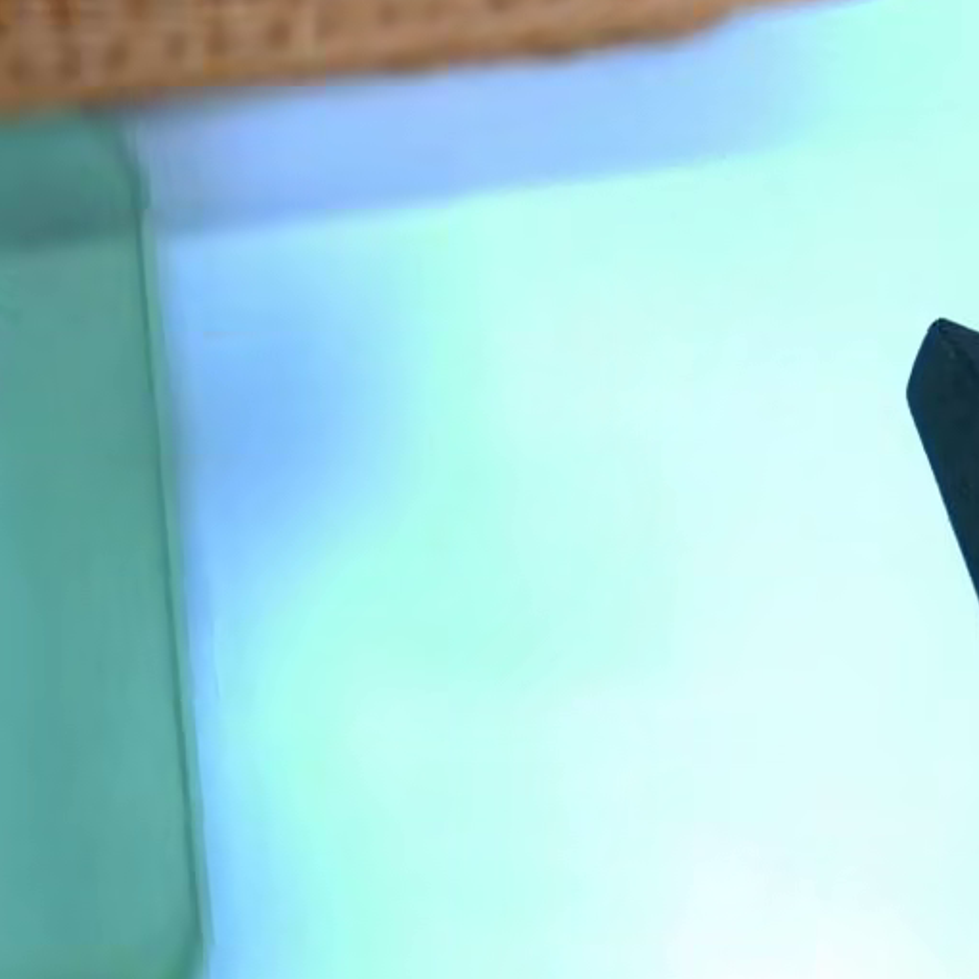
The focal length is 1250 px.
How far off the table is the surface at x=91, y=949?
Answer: approx. 0.0 inches
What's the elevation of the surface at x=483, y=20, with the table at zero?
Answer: approx. 3.2 inches
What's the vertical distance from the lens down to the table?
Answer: approx. 14.0 inches
